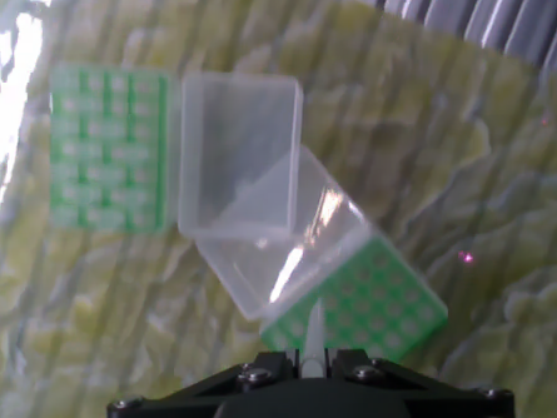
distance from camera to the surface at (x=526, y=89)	0.517 metres
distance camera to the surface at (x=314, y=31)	0.532 metres
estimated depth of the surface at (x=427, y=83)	0.527 metres
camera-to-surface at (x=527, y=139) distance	0.524 metres
